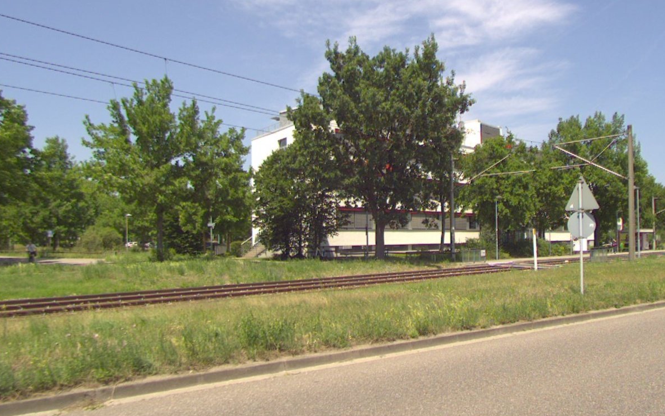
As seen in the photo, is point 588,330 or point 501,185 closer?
point 588,330

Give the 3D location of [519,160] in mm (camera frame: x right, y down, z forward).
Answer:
(15575, -3821, 45771)

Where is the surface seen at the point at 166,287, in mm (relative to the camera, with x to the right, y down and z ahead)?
(-6066, 2814, 20361)

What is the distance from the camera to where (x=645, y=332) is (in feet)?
28.3

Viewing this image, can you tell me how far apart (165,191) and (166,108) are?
4523 mm

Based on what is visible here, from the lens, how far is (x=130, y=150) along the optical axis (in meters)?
33.2

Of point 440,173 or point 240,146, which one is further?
point 440,173

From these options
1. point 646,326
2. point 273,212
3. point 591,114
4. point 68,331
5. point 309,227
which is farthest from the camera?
point 591,114

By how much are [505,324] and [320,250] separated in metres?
36.8

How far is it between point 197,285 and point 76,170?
53.8 feet

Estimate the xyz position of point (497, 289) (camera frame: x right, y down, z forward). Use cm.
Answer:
(374, 178, 1234)

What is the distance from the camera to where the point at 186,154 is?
33856 mm

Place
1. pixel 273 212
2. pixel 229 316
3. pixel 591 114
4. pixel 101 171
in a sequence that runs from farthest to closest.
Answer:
pixel 591 114 > pixel 273 212 > pixel 101 171 > pixel 229 316

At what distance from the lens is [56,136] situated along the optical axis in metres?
67.3

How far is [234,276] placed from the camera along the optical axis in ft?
74.5

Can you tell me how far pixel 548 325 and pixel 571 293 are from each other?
300 centimetres

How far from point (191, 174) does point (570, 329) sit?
85.6 ft

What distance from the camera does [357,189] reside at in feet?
118

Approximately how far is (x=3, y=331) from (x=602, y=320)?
382 inches

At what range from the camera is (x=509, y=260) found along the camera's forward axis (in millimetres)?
37985

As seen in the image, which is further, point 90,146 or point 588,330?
point 90,146

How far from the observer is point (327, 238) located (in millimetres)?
45716

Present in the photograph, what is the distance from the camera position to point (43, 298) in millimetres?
16153
